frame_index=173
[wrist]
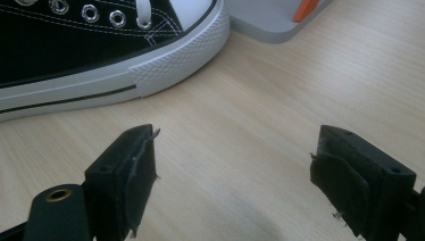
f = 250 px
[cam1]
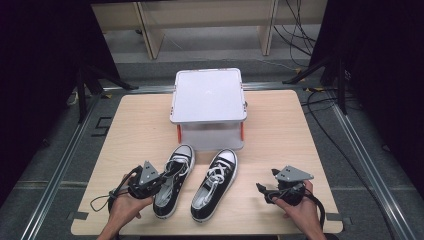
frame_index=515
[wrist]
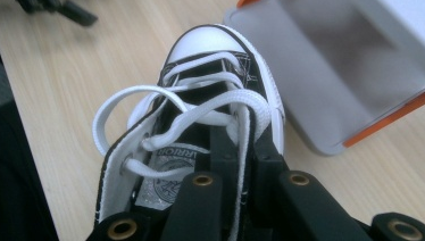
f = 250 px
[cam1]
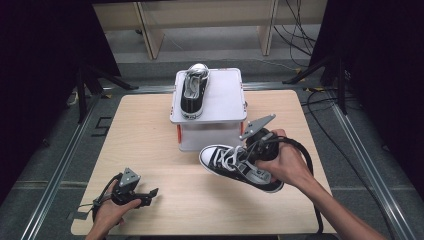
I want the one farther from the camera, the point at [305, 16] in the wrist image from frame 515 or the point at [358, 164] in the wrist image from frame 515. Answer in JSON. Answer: {"value": "point at [305, 16] in the wrist image from frame 515"}
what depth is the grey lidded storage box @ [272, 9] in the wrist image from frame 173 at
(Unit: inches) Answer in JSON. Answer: {"value_in": 10.1}
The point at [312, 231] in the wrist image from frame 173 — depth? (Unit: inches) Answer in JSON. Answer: {"value_in": 5.2}
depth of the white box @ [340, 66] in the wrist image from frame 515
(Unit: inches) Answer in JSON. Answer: {"value_in": 13.4}
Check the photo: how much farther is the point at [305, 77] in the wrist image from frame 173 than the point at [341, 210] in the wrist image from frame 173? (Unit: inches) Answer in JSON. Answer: {"value_in": 4.8}
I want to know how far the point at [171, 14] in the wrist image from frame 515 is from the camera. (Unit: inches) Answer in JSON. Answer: {"value_in": 14.2}
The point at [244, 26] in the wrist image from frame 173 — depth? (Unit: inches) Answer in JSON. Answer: {"value_in": 9.4}
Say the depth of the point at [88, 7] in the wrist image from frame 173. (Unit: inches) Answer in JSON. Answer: {"value_in": 5.8}
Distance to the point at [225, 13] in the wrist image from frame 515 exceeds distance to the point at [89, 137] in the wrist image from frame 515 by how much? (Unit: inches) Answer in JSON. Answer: {"value_in": 2.9}
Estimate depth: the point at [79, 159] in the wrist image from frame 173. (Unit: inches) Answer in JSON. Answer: {"value_in": 6.1}
